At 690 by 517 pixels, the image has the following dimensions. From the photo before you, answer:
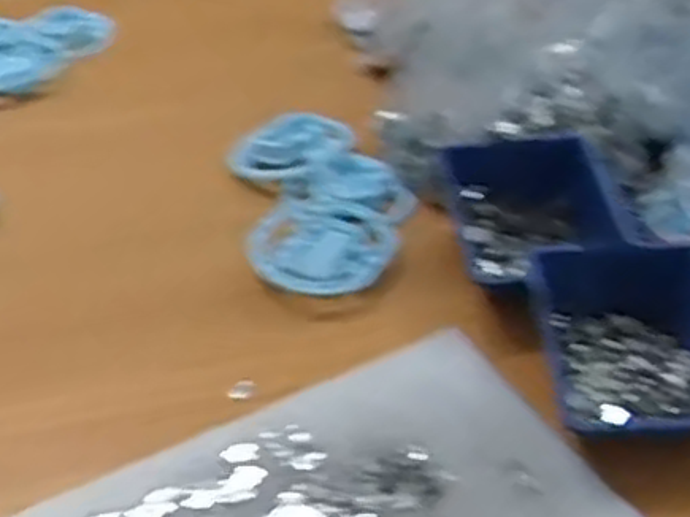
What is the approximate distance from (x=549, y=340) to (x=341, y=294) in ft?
0.487

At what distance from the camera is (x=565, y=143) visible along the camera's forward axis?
74.9cm

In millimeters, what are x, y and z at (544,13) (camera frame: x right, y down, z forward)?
(186, -228, 913)

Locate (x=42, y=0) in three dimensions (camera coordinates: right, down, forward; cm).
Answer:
(-33.1, -28.2, 106.8)

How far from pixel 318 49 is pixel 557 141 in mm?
297

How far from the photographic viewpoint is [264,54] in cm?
96.2

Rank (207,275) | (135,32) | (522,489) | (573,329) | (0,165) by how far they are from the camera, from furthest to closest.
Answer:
1. (135,32)
2. (0,165)
3. (207,275)
4. (573,329)
5. (522,489)

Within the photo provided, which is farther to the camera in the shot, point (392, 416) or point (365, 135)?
point (365, 135)

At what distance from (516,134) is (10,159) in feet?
1.403

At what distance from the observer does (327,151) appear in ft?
2.688

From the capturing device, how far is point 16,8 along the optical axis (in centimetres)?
105.8

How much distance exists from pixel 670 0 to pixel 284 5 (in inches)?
14.85

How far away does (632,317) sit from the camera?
2.218ft

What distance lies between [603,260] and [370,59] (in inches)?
13.70

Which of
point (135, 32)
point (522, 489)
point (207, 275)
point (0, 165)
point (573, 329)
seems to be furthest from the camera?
point (135, 32)

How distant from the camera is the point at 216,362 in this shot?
0.670m

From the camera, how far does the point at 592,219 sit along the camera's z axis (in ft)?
2.428

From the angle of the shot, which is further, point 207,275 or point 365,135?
point 365,135

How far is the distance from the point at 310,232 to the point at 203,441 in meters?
0.197

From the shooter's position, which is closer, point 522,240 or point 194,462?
point 194,462

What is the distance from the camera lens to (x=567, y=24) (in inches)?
33.63

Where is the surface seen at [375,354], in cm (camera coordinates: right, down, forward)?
(2.0, 6.3, 67.5)

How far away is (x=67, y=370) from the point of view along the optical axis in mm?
657
